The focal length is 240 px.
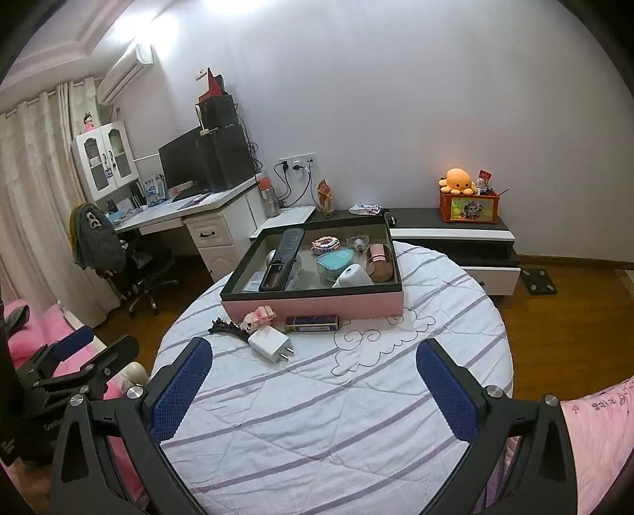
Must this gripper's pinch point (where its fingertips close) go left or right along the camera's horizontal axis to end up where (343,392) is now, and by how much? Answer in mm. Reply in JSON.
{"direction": "right", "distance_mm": 35}

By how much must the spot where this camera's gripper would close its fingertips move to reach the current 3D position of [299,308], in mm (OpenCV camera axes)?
(-21, 19, 231)

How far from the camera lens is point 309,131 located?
1.310 m

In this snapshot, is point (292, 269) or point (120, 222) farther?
point (120, 222)

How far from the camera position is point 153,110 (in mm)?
1436

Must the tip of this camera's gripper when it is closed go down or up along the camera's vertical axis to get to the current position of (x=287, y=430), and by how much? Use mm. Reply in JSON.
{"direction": "down", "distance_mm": 140}

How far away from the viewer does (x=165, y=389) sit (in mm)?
68

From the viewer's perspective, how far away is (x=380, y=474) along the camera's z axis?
16.7 cm

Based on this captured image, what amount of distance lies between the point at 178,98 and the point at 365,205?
5.485ft

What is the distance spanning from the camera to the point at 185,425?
243 mm

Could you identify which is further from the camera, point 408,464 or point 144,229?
point 144,229

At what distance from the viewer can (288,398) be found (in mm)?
266

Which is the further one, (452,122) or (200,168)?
(200,168)

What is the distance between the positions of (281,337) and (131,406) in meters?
0.281

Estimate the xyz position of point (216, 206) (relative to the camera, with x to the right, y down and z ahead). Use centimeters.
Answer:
(-49.7, -33.7, 115.9)

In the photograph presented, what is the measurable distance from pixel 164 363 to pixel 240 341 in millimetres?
147

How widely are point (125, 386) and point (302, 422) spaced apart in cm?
62.0

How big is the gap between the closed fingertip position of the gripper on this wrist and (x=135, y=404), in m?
0.095

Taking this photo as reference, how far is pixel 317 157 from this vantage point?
1399mm

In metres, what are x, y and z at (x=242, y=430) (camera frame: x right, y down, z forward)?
(-0.083, 0.187, 0.235)

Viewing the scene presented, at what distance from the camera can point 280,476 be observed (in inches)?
7.18

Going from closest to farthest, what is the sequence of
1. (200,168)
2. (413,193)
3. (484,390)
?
1. (484,390)
2. (413,193)
3. (200,168)

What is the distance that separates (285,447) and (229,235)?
1193 millimetres

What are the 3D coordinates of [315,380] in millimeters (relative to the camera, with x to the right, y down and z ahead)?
(3, 134, 283)

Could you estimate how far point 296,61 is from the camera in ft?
3.417

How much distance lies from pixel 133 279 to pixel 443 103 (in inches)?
99.31

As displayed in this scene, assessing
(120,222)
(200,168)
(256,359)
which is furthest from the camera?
(120,222)
